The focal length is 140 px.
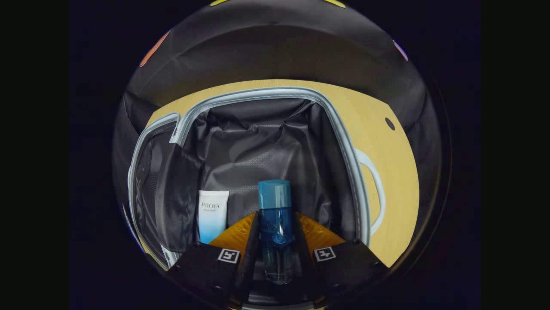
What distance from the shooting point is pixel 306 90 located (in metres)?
0.19

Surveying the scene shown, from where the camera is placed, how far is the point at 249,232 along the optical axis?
0.10m

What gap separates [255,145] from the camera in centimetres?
24.6

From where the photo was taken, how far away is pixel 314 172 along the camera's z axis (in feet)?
0.71

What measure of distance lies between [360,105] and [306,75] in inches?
8.21

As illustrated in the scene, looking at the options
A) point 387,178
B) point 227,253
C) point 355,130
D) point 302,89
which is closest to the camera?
point 227,253

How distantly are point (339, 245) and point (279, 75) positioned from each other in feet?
1.60

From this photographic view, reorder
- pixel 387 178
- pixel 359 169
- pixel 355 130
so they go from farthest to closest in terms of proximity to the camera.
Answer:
1. pixel 355 130
2. pixel 387 178
3. pixel 359 169

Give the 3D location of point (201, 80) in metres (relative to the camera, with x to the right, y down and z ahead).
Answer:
(-0.285, -0.333, 0.372)

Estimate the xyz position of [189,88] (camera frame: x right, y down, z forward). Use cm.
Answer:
(-35.2, -31.7, 39.1)

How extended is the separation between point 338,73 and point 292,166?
39.7cm

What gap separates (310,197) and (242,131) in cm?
18.7

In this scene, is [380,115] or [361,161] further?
[380,115]

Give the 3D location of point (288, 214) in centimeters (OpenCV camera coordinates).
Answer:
(1.2, 6.8, 13.1)

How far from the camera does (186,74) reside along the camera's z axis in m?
0.32

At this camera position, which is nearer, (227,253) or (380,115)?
(227,253)

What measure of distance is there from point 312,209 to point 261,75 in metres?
0.46

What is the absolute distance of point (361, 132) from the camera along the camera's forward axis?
0.960 feet

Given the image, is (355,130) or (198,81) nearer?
(355,130)

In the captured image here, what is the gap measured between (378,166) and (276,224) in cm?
27.6

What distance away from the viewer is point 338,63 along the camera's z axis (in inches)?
11.47

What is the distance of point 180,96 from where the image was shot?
41.7cm

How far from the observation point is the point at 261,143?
24.7cm
